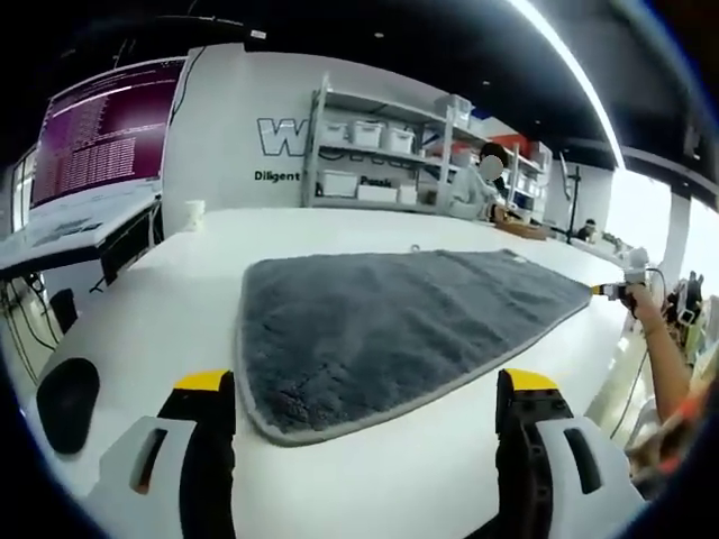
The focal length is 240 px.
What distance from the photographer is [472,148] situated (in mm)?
3201

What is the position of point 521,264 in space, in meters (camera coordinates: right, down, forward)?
(0.424, -0.012, 0.541)

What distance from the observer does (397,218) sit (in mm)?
1056

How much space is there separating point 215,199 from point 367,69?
2.522m

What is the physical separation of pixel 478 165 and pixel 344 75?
6.800 ft

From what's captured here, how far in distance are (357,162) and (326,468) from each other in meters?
3.023

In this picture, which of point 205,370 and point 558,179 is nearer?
point 205,370

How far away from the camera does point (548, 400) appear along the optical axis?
61 millimetres

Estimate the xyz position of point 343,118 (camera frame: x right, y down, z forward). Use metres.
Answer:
(-0.250, -1.798, 2.439)

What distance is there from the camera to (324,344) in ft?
0.658

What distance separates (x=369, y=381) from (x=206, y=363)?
13.7 cm

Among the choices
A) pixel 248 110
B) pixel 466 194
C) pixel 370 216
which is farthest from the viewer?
pixel 248 110

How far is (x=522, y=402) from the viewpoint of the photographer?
0.211 ft

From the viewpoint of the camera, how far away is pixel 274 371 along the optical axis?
16.0 centimetres

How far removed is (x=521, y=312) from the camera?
0.287m

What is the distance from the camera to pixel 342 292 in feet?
0.978

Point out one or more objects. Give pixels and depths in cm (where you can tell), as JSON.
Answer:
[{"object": "grey towel", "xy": [393, 326], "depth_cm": 24.1}, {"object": "white cup", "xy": [193, 213], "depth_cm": 52.9}, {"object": "white table", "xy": [146, 326]}, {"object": "monitor", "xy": [101, 129]}]

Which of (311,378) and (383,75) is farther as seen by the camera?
(383,75)
